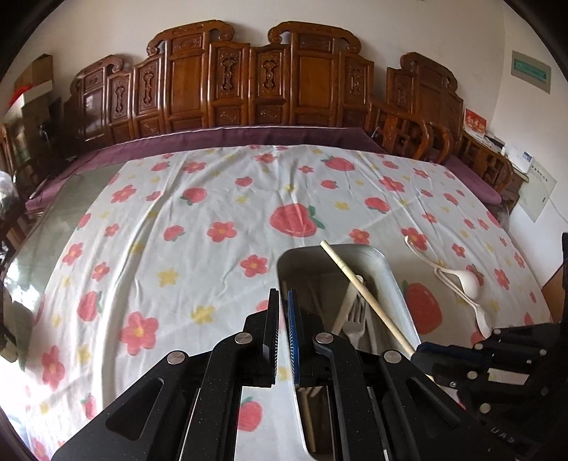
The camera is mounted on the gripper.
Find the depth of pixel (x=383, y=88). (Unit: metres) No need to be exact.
about 0.98m
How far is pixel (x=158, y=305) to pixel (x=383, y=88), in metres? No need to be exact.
about 1.47m
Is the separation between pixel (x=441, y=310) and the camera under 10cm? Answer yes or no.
no
